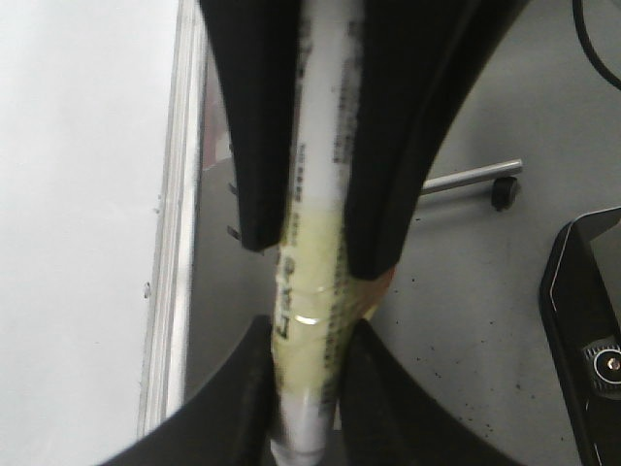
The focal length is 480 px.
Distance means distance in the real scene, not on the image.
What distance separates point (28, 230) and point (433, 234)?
3.196 ft

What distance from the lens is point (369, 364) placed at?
0.099m

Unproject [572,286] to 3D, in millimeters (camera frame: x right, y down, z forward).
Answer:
(465, 130, 858)

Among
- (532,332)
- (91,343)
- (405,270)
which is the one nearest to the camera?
(91,343)

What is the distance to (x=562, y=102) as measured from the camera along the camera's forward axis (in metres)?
1.136

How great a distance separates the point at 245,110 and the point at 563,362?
3.018 feet

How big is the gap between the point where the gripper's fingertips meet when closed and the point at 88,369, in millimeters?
145

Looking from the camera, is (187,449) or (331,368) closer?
(187,449)

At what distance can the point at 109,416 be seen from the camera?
211 mm

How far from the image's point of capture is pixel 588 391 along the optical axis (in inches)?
31.67

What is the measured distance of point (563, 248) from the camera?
3.003ft

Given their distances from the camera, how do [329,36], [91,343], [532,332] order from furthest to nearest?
1. [532,332]
2. [91,343]
3. [329,36]

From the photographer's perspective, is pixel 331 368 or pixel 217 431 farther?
pixel 331 368

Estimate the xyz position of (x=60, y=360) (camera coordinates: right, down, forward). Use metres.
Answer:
(-0.110, 0.065, 0.213)

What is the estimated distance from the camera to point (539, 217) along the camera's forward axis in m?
1.043

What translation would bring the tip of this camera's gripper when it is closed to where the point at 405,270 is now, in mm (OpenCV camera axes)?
(217, 97, 982)

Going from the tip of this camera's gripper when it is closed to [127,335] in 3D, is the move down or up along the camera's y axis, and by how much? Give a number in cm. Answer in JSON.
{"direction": "down", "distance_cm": 2.4}

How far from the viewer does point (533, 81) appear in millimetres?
1185

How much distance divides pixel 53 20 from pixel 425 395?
29.8cm

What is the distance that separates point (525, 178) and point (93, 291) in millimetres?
1053

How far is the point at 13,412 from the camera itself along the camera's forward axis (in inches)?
7.85

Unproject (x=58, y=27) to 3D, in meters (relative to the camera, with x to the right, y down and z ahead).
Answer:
(-0.146, -0.108, 0.280)

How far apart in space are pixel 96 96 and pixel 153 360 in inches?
5.88

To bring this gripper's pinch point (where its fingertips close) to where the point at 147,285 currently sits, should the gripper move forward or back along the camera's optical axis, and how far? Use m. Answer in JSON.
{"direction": "forward", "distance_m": 0.123}

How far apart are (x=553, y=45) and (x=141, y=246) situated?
1.253 metres

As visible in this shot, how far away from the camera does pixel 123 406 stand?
21.5 cm
